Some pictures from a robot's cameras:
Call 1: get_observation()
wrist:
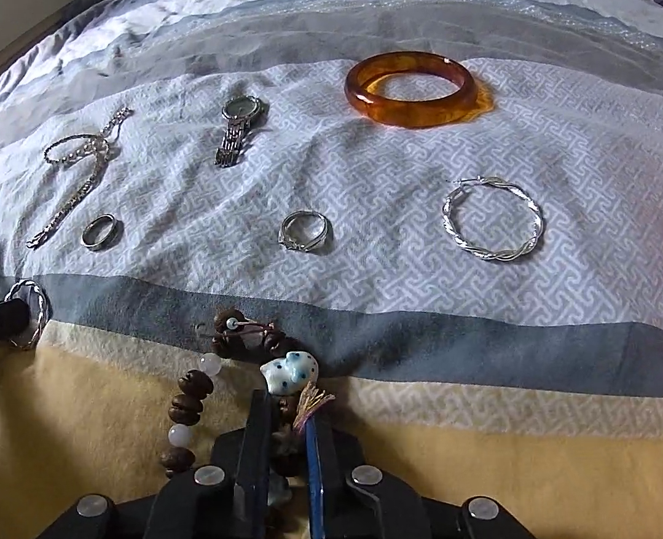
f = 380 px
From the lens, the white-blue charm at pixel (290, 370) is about 11.0 centimetres away.
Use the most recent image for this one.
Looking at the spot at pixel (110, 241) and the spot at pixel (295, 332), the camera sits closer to the spot at pixel (295, 332).
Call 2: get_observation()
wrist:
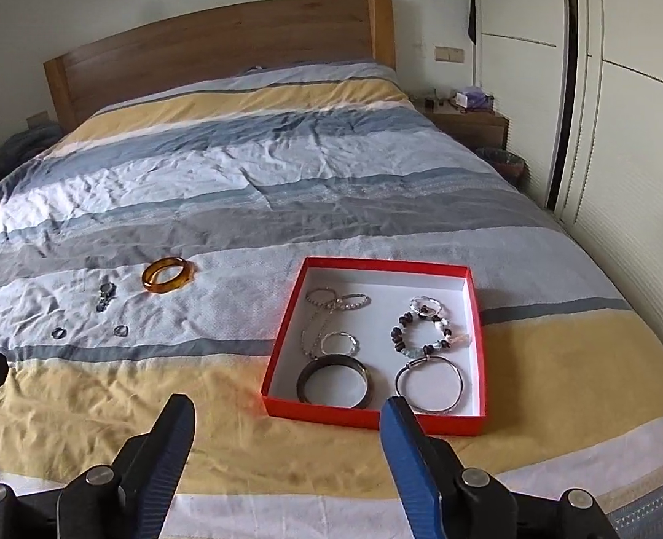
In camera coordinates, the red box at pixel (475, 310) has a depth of 39.0 centimetres.
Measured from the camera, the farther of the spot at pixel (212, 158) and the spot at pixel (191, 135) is the spot at pixel (191, 135).
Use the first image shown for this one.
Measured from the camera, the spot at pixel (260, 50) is 25.5 centimetres away.
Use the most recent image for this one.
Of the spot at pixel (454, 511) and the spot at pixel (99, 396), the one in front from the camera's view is the spot at pixel (454, 511).
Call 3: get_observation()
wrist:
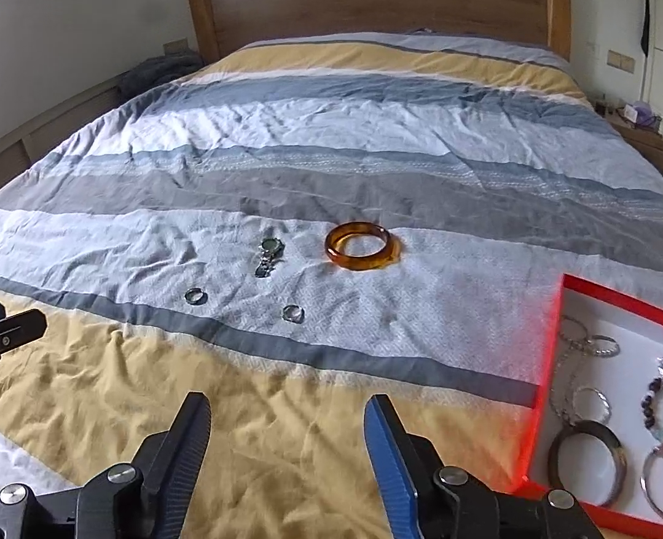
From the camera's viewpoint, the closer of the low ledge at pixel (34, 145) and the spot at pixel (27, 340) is the spot at pixel (27, 340).
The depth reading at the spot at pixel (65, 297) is 38.3 centimetres.
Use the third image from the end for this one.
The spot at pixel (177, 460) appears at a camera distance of 9.7 centimetres.
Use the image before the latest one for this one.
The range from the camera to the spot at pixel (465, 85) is 190.8 centimetres.
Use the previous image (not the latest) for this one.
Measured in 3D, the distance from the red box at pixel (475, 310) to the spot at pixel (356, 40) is 173.8 centimetres.
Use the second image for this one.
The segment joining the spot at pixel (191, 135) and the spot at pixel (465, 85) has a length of 157.7 centimetres.
